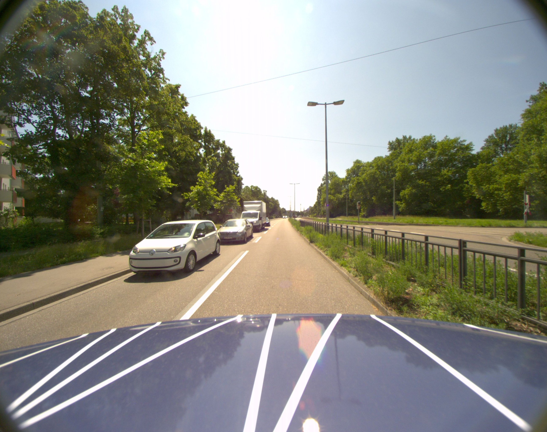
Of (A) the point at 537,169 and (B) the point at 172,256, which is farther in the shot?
(A) the point at 537,169

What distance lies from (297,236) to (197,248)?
410 inches

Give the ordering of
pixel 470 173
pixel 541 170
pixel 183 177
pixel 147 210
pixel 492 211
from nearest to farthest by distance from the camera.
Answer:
pixel 147 210 → pixel 183 177 → pixel 541 170 → pixel 470 173 → pixel 492 211

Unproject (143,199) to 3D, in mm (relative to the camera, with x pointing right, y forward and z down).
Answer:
(-7508, 10988, -1063)

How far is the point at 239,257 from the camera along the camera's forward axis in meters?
7.86

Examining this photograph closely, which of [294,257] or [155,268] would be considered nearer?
[155,268]

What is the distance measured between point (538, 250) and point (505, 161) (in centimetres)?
4021

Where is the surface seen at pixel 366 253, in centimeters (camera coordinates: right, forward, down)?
(311, 647, 117)

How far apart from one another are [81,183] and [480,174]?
183ft

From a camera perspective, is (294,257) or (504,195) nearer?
(294,257)

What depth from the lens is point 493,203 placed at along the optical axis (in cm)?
3504

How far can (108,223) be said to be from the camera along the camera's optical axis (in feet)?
49.8

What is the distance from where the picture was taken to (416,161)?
5381cm

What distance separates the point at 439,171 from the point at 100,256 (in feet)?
232

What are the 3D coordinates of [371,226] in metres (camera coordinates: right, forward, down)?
(12.58, 24.89, 1.14)

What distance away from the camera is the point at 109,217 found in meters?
15.0

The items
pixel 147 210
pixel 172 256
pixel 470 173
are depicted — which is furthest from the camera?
pixel 470 173

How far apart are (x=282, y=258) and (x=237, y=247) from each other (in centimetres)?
377

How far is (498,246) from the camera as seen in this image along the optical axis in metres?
9.73

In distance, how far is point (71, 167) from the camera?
10.8m

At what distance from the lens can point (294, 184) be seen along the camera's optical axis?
42613mm

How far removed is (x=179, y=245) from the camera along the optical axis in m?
5.41

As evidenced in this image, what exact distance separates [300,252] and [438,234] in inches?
532
